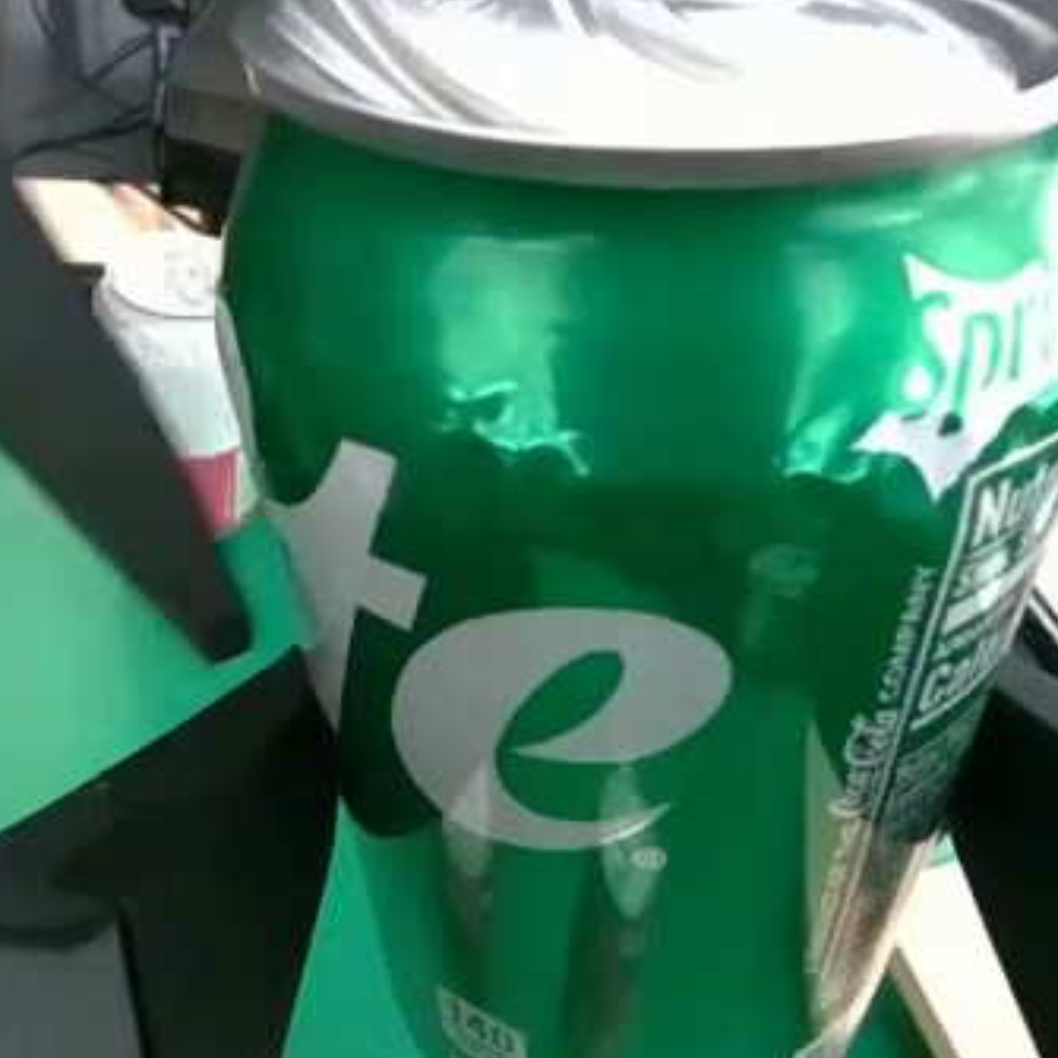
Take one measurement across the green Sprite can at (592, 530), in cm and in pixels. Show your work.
Physical span ~ 5.3 cm
Edges: (285, 530), (1043, 530)
Span in pixels = 1043 - 285 = 758 px
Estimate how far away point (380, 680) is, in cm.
7.5
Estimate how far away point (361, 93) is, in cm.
6.1
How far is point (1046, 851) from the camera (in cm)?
8.2
